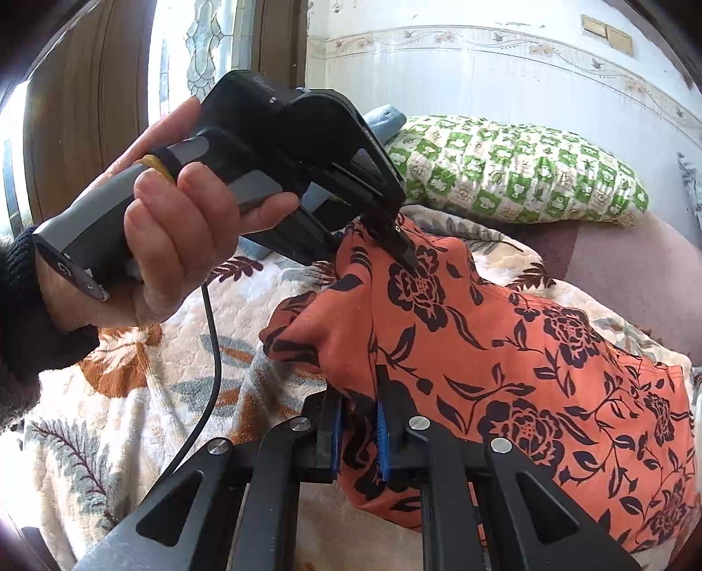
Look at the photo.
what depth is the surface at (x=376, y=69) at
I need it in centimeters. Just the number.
68.4

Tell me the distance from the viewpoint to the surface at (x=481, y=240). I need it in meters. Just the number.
0.380

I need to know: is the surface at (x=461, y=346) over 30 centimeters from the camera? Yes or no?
no

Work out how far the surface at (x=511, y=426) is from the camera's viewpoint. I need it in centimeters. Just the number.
14.2

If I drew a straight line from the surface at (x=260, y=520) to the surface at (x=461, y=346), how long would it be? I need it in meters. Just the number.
0.165

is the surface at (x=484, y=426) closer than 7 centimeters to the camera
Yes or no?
no

